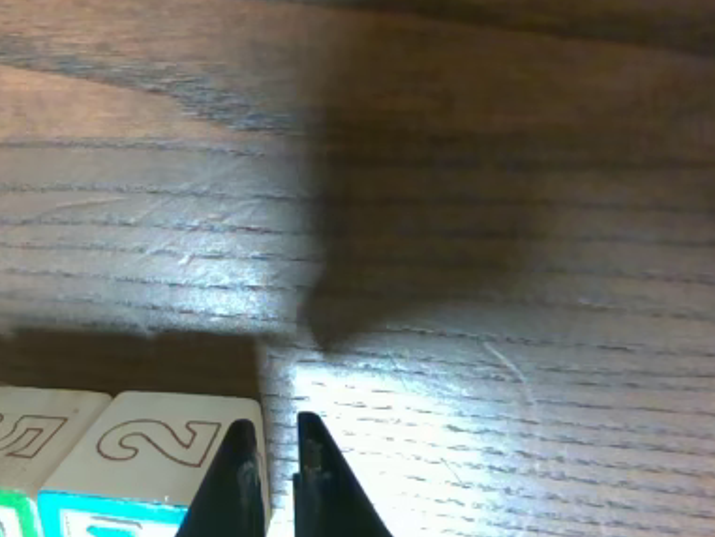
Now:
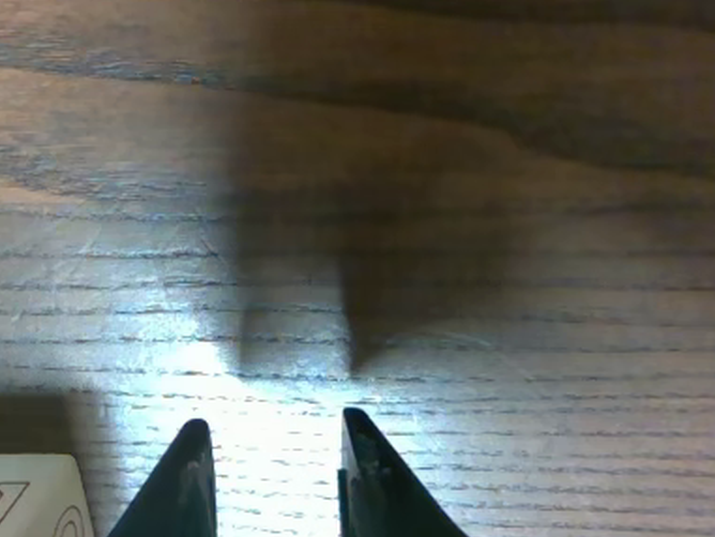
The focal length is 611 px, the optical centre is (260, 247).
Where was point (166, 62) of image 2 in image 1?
out of view
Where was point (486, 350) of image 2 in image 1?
[710, 322]
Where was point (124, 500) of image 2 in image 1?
[278, 455]
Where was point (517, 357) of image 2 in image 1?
out of view
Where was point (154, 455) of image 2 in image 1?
[316, 411]
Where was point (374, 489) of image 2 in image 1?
on the gripper
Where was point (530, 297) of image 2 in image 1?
out of view
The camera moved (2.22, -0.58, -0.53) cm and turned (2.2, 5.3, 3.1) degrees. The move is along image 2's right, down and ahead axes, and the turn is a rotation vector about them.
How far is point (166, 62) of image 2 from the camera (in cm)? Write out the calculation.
In image 1: out of view, so can't triangulate
Estimated depth ≈ 9.8 cm
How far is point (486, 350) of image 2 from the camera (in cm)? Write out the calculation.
In image 1: (710, 322)
Lens distortion: small
Without the rotation = (710, 322) rotated by (-2.2, -5.3, -3.1) degrees = (634, 319)
Parallax in x = 634 - 486 = 148 px
Pixels from centre = 634 - 260 = 374 px
Depth = (focal length * move right - pixels from centre * move ahead) / parallax = (611 * 2.22 - 374 * (-0.53)) / 148 = (1356.42 - (-198.22)) / 148 = 1554.64 / 148 = 10.5 cm
